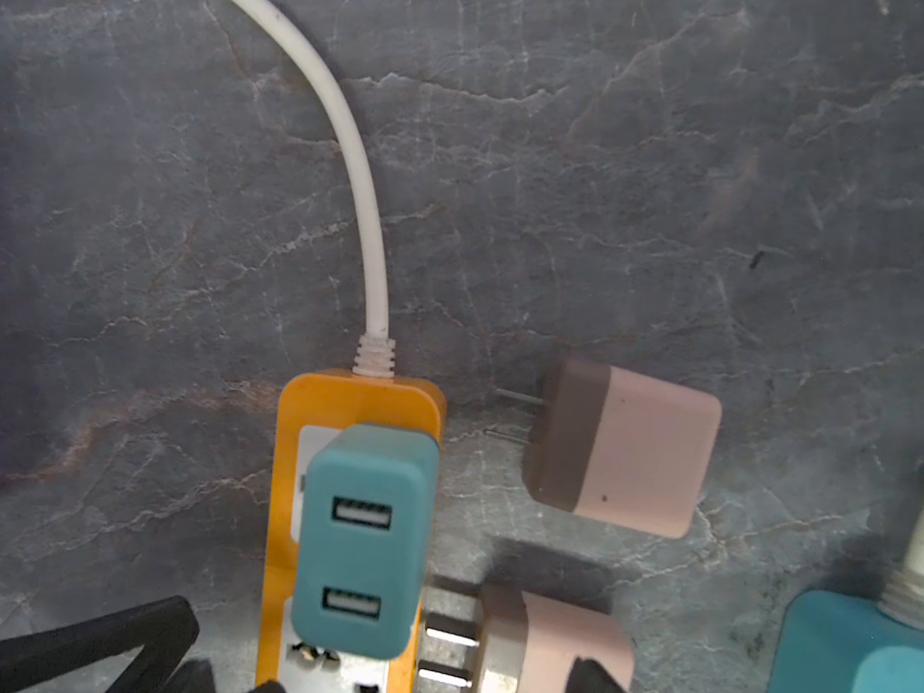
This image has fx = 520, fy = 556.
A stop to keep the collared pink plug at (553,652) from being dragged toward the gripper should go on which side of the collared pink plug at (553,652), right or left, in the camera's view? left
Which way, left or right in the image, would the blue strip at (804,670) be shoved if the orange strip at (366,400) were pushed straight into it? right
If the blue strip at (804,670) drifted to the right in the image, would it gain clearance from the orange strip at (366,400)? yes
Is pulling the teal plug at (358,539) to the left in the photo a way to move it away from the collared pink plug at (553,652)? yes
